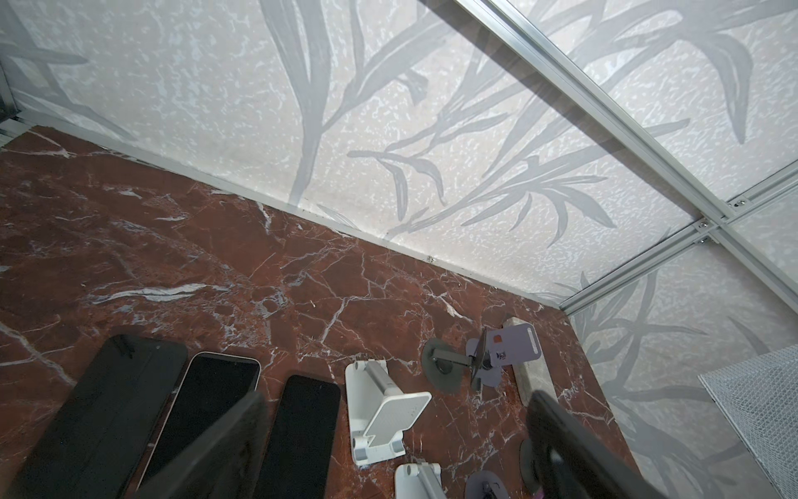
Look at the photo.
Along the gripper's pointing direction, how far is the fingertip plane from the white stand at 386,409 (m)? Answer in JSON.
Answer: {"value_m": 0.130}
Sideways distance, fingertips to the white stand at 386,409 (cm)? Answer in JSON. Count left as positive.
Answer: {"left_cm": 1.1}
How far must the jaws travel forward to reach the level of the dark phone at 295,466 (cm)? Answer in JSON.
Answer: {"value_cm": 10.3}
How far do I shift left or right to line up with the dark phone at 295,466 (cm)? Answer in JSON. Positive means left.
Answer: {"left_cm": 10.8}
